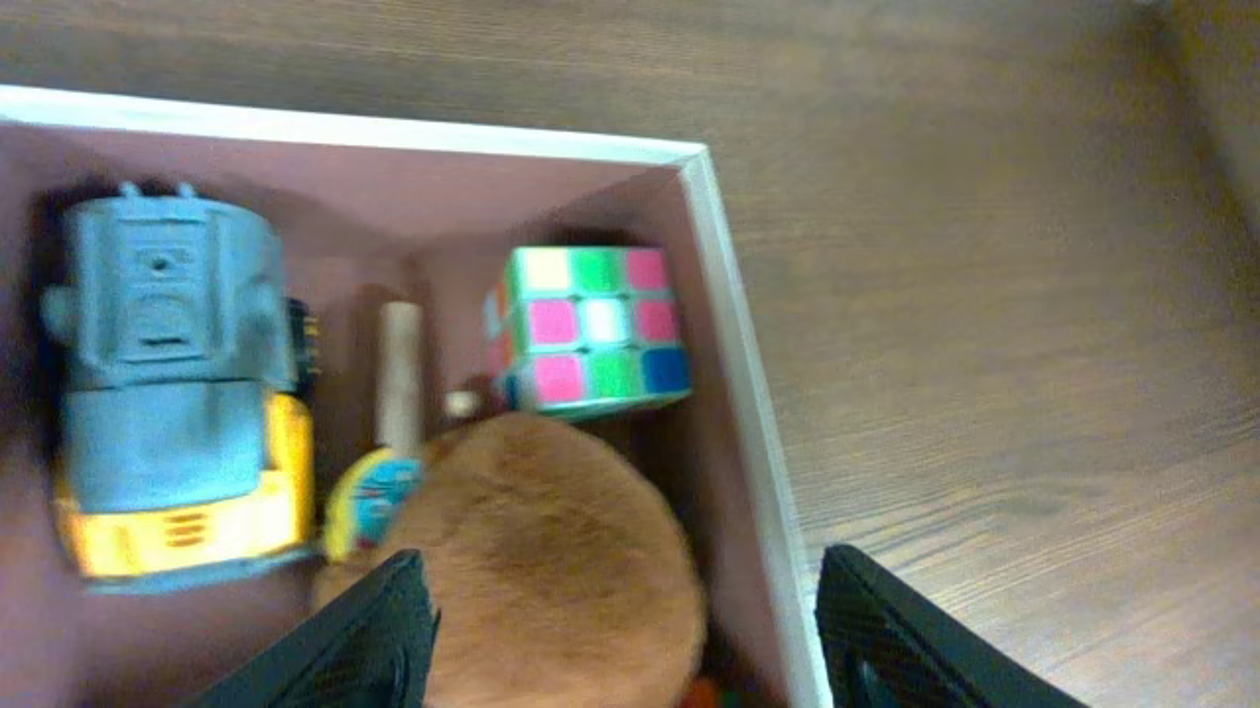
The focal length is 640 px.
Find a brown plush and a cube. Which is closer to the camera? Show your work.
Brown plush: pixel (544, 531), depth ≈ 16.4 cm
Cube: pixel (583, 331), depth ≈ 21.6 cm
Depths: 16.4 < 21.6
Closer: brown plush
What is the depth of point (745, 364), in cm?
20.3
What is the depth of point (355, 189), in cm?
19.8
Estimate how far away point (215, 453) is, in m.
0.157
